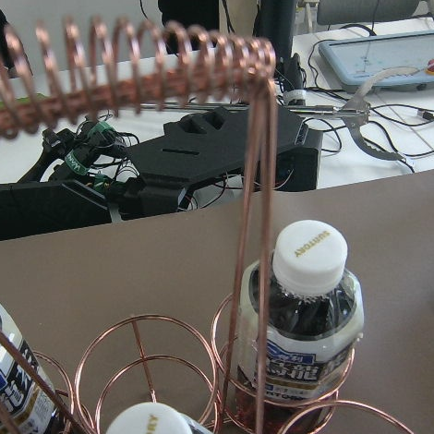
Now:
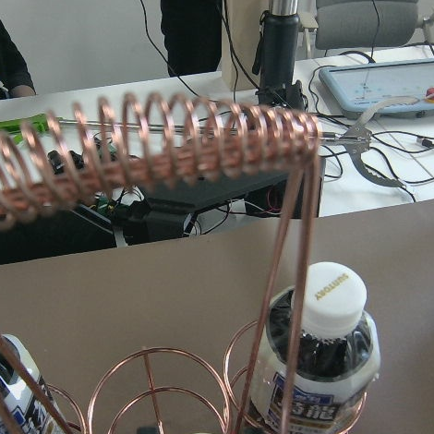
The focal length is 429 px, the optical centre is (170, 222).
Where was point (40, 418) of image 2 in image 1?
[24, 382]
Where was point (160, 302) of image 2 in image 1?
[153, 275]
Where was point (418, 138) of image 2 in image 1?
[419, 110]
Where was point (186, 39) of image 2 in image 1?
[183, 15]
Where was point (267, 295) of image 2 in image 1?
[240, 250]
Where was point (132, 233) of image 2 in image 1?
[128, 209]
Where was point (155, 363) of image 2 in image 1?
[148, 335]
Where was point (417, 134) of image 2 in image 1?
[418, 107]
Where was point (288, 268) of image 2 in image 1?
hidden
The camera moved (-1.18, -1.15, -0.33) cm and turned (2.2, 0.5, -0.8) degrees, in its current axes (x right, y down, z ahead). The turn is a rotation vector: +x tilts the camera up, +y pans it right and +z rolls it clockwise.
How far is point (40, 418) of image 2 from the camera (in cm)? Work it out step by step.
Same point in image 1: (24, 382)
Lens distortion: small
With the camera's turn undone = (24, 382) rotated by (-2.2, -0.5, 0.8) degrees = (15, 399)
Disparity in x = 15 - 40 = -25 px
Pixels from centre = 15 - 170 = -155 px
Depth = (focal length · move right - pixels from centre · move ahead) / disparity = (429 · (-1.18) - (-155) · (-0.33)) / (-25) = (-506.22 - 51.15) / (-25) = -557.37 / (-25) = 22.3 cm
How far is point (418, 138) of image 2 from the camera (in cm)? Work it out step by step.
Same point in image 1: (419, 110)
Lens distortion: small
With the camera's turn undone = (419, 110) rotated by (-2.2, -0.5, 0.8) degrees = (413, 131)
Disparity in y = 131 - 138 = -7 px, too small to triangulate
Depth by eye ≈ 81.4 cm
